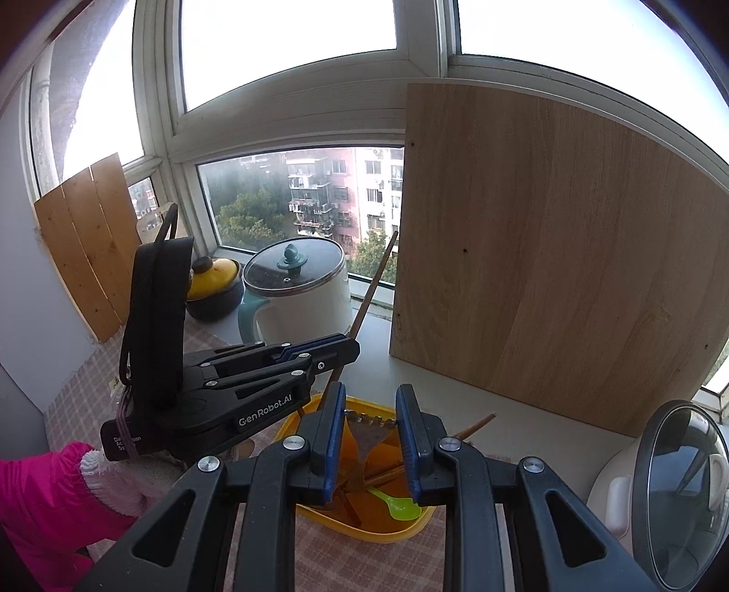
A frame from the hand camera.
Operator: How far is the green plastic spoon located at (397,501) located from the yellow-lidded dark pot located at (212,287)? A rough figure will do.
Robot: 52 cm
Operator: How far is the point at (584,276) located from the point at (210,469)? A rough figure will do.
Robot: 37 cm
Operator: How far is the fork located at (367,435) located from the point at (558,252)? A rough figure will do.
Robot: 29 cm
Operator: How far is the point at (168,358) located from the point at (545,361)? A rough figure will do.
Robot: 41 cm
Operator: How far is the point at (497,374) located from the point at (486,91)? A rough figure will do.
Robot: 38 cm
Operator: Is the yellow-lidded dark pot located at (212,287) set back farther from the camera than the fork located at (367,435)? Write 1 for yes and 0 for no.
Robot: 1
